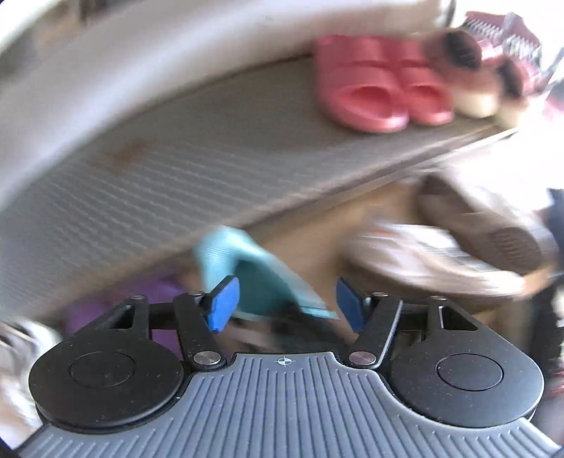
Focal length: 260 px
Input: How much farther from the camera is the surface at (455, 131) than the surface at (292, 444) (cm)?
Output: 30.3 cm
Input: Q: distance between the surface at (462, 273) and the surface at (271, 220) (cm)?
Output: 21.4 cm
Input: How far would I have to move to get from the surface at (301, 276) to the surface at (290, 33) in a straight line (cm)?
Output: 40.7 cm
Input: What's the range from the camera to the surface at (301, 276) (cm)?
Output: 29.1 cm
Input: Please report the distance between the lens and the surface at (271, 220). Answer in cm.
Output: 29.0 cm
